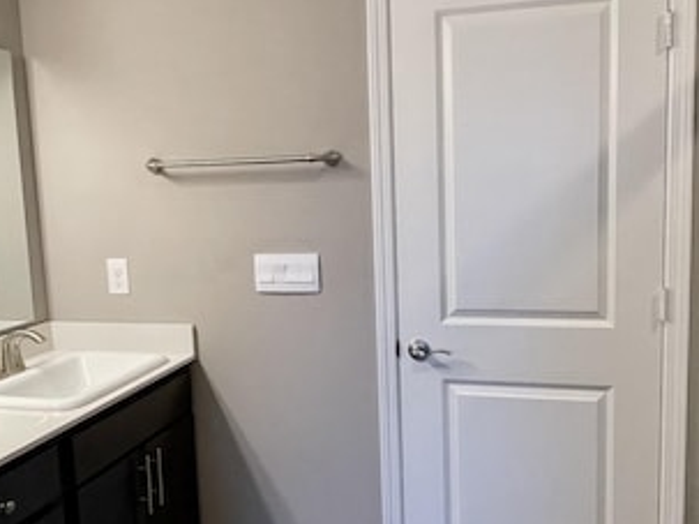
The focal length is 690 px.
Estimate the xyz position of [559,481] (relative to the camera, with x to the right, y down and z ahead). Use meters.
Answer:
(0.64, 0.67, 2.09)

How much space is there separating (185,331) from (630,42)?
5.41 feet

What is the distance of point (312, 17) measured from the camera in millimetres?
2112

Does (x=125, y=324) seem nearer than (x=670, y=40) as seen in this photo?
No

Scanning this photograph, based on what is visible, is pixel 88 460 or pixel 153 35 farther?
pixel 153 35

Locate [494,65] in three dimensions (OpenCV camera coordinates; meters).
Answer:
(0.42, -0.57, 1.97)

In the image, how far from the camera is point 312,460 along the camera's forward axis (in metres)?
2.30

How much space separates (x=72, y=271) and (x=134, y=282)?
0.25 m

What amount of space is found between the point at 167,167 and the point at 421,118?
859mm

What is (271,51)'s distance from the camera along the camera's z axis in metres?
2.16

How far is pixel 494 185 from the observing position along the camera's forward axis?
2.01 metres

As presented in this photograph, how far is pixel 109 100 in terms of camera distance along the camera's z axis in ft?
7.64

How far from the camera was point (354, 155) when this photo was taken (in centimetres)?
213

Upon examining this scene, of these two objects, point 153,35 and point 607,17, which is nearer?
point 607,17

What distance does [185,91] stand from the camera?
7.39 ft

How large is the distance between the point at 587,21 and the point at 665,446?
1.23 m

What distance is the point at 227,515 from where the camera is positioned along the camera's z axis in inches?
94.9

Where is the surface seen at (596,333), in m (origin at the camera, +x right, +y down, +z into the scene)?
(0.72, 0.21, 2.00)

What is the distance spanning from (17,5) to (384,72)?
1325 millimetres

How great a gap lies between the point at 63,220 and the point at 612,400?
191 centimetres

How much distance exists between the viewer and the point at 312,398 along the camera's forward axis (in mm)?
2275
